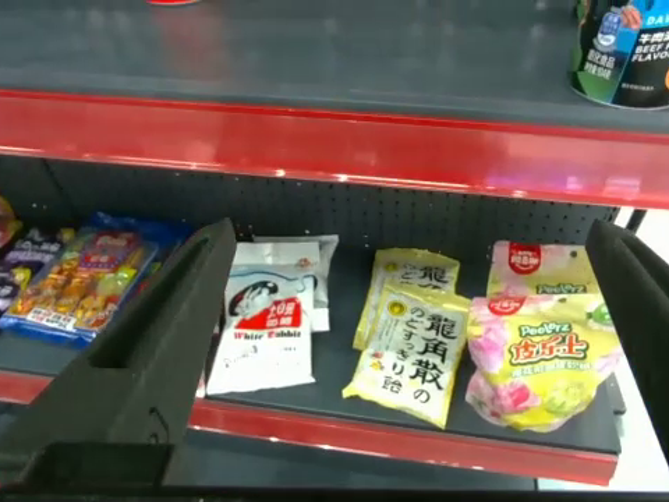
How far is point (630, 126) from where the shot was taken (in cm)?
22.6

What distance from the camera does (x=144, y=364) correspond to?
80mm

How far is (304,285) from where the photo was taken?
2.159ft

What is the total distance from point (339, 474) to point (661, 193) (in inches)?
32.80

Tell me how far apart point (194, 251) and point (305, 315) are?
0.532m

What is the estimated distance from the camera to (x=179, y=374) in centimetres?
9.2

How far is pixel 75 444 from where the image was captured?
2.63 inches

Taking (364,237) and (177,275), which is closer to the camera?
(177,275)

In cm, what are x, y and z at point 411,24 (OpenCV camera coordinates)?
(6.2, -17.9, 35.8)

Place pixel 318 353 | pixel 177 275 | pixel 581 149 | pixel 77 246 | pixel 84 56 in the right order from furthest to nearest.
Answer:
1. pixel 77 246
2. pixel 318 353
3. pixel 84 56
4. pixel 581 149
5. pixel 177 275

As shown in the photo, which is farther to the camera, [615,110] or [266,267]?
[266,267]

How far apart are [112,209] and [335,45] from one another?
2.097 feet

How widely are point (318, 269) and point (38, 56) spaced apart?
1.412ft

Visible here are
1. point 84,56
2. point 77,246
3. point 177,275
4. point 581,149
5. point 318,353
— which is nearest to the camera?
point 177,275

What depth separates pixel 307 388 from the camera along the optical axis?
599mm

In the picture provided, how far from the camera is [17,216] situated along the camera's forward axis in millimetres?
899

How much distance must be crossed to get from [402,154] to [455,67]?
0.082 m

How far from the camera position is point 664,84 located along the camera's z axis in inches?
8.92

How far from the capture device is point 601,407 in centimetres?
55.0

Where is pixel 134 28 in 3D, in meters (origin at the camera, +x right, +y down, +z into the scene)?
(-0.162, -0.182, 0.390)

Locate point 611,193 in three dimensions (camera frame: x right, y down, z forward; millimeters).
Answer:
(151, -31, 237)

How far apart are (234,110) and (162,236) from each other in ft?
1.837

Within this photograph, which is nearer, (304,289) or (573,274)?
(573,274)
